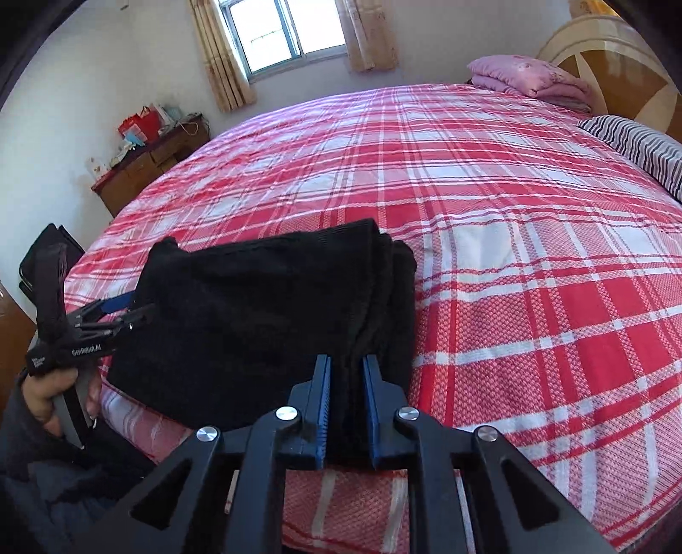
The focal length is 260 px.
> Do you see a red-and-white plaid bed anywhere? Yes or no?
Yes.
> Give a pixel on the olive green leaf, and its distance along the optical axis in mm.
This image doesn't seem to have an olive green leaf in it.
